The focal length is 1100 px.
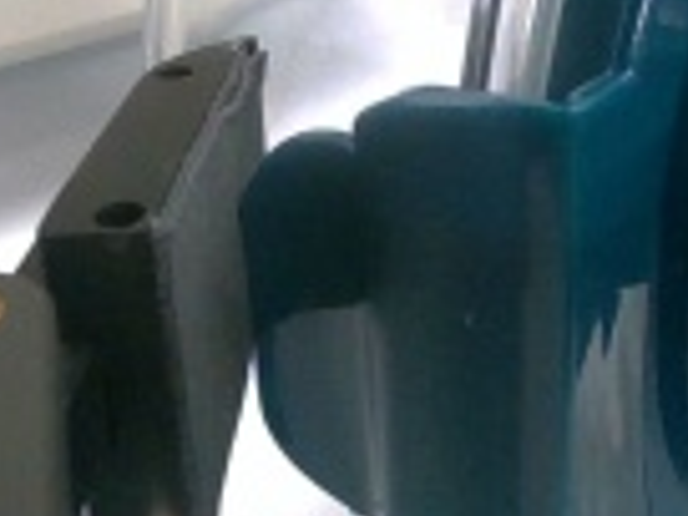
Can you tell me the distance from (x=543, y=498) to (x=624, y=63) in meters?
0.037

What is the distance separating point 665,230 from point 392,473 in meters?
0.032

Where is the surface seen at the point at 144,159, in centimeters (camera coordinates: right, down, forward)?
(-1.5, -0.8, 8.7)

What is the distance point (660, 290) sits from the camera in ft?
0.330

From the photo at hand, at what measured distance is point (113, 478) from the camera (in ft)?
0.274

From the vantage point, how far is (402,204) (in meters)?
0.088

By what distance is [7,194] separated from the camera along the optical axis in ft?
0.978

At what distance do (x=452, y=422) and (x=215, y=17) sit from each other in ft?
0.227

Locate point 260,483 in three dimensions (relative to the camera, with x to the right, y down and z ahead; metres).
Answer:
(-0.022, 0.061, 0.309)

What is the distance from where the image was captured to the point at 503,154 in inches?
3.25

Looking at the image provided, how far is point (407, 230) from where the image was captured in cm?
8.8

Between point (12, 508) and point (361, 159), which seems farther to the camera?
point (361, 159)

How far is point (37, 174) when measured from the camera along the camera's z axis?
30.5 centimetres

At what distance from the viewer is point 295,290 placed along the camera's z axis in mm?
99

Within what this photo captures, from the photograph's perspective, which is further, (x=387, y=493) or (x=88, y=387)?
(x=387, y=493)

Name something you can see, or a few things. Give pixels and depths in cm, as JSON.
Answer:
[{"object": "teal side latch", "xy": [462, 311], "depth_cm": 8.9}]

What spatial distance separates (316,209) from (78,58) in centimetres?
25.1
